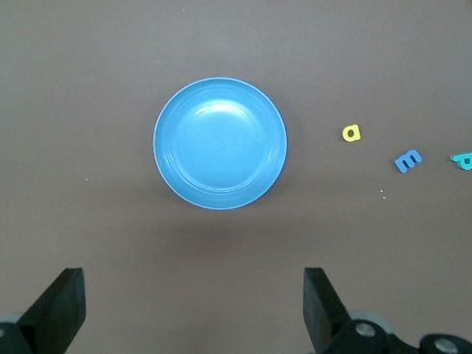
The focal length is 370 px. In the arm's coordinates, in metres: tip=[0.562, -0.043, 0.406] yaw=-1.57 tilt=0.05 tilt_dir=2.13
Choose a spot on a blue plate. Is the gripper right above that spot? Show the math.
Blue plate: pixel (219, 131)
Where the gripper would land: (224, 145)
Error right in the image: about -0.007 m
Error up in the image: about 0.021 m
Image right, in the arm's axes = (cos(yaw), sin(yaw)) = (cos(-1.57), sin(-1.57)) = (0.001, -1.000)
Image up, in the arm's axes = (-sin(yaw), cos(yaw)) = (1.000, 0.001)
Move = error right * image right + error up * image up = -0.007 * (0.001, -1.000) + 0.021 * (1.000, 0.001) = (0.021, 0.007) m
Goal = tip + move = (0.562, -0.043) + (0.021, 0.007) = (0.583, -0.036) m
Length of the move = sqrt(0.021^2 + 0.007^2) = 0.022 m
Lined up (within 0.02 m)? 0.022 >= 0.02, so no
